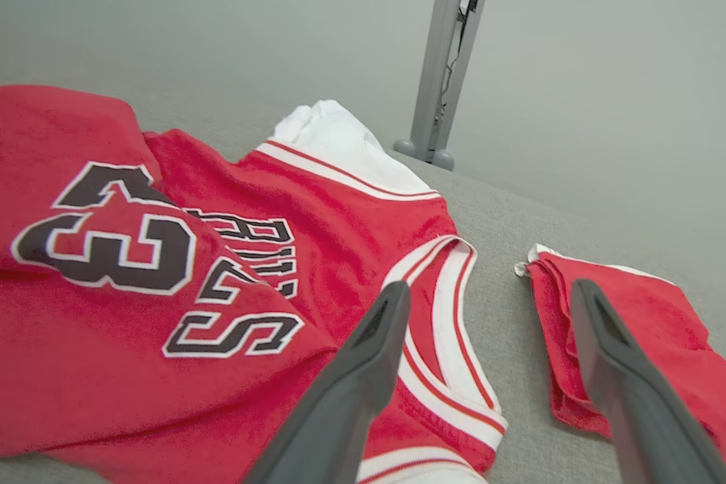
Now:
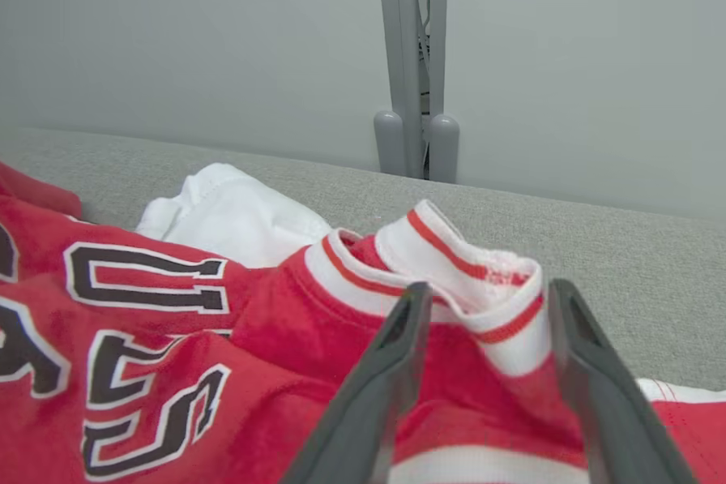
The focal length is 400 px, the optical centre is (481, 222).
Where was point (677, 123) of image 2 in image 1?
[617, 185]
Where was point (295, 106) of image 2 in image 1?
hidden
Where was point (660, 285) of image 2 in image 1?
[583, 237]
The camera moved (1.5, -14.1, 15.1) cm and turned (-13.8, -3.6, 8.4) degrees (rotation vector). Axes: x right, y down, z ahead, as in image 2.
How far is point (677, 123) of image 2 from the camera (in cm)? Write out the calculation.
In image 1: (617, 185)
Lens distortion: small
With the camera's turn undone = (617, 185) rotated by (13.8, 3.6, -8.4) degrees = (640, 58)
Shift in y = 58 - 123 = -65 px
Pixels from centre = 58 - 222 = -164 px
Depth = (focal length · move down - pixels from centre · move ahead) / shift = (400 · (-14.1) - (-164) · 15.1) / (-65) = (-5640 - (-2476.4)) / (-65) = -3163.6 / (-65) = 48.7 cm
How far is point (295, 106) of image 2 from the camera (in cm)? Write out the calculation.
In image 1: hidden, so can't triangulate
Estimated depth ≈ 53.6 cm
